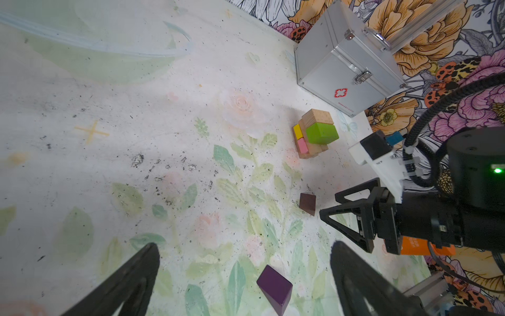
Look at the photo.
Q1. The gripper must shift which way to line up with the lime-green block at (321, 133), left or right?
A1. right

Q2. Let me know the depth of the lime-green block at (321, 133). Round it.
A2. 34 cm

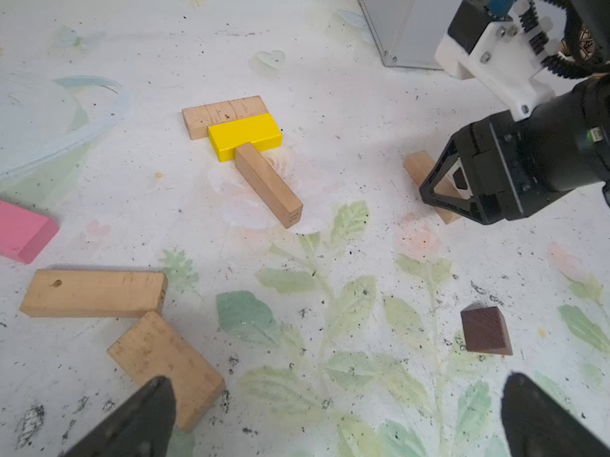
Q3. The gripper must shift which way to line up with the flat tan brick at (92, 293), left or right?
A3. left

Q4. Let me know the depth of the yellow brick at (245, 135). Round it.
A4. 31 cm

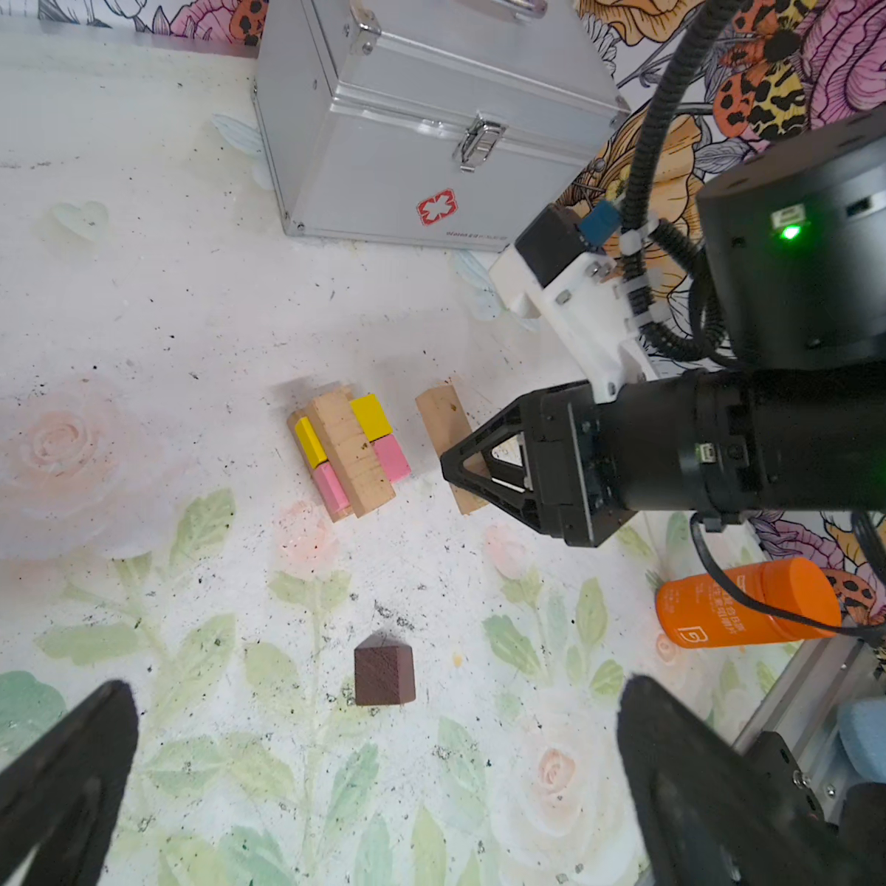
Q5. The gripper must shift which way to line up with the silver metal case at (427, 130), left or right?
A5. right

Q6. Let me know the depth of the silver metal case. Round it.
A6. 36 cm

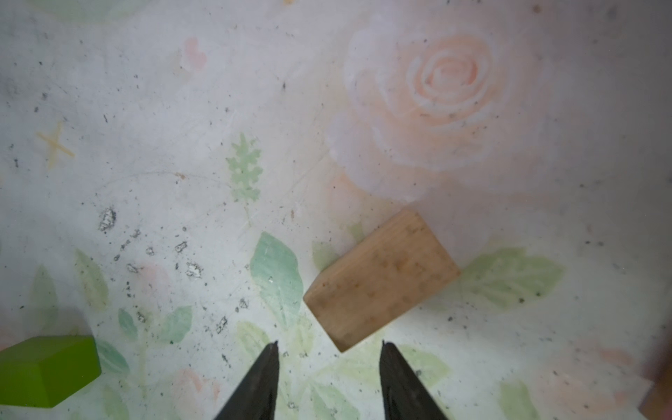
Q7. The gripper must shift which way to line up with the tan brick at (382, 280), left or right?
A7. right

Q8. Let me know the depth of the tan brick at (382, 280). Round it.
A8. 10 cm

